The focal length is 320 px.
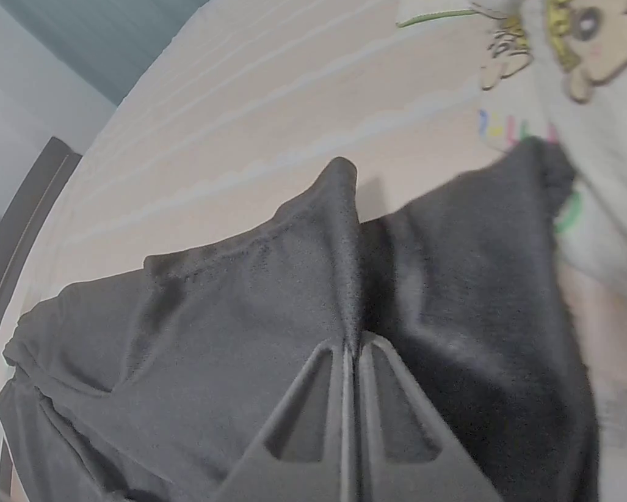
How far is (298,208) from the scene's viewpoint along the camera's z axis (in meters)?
0.14

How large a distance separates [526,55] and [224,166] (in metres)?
0.20

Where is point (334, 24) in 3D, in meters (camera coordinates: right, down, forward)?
(0.015, -0.190, 0.225)

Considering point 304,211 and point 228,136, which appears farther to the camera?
point 228,136

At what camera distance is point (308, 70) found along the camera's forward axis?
21.3 centimetres

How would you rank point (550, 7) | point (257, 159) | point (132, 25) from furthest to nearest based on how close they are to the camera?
point (132, 25), point (257, 159), point (550, 7)

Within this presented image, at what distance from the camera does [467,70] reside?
0.12 m

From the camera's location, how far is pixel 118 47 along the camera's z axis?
1610 mm

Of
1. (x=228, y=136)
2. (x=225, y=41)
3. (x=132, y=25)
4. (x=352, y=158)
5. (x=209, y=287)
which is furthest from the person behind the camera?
(x=132, y=25)

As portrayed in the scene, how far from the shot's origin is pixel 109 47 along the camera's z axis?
5.302 ft

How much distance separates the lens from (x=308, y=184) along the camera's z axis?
0.16 metres

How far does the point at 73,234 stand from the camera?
434 millimetres

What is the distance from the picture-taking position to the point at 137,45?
159.1cm

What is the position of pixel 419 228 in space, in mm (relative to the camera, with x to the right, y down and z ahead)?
(37, -7, 108)

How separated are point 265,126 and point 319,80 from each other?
50 millimetres

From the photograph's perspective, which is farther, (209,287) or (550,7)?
(209,287)

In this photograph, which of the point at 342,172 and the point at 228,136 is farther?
the point at 228,136

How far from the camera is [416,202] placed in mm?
113

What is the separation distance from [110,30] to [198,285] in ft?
7.38

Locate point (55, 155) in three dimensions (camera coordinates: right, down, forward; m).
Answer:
(-1.684, -0.512, 1.674)

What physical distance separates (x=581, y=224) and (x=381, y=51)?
16.3cm

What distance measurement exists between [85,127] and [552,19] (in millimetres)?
2673

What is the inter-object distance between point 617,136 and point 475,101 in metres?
0.09
